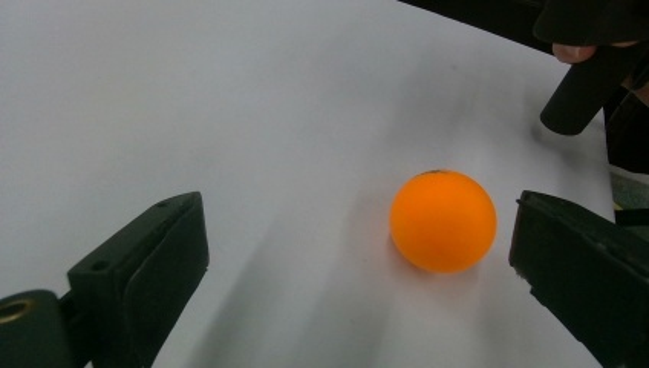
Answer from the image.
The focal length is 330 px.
true distance the spot at pixel x=190, y=210 to the spot at pixel x=407, y=272:
94 mm
lens-to-spot at pixel x=368, y=215 distance:
155 mm
camera proximity the spot at pixel x=264, y=264 vs the spot at pixel x=66, y=109:
the spot at pixel x=264, y=264
distance camera to the spot at pixel x=499, y=236:
158 mm
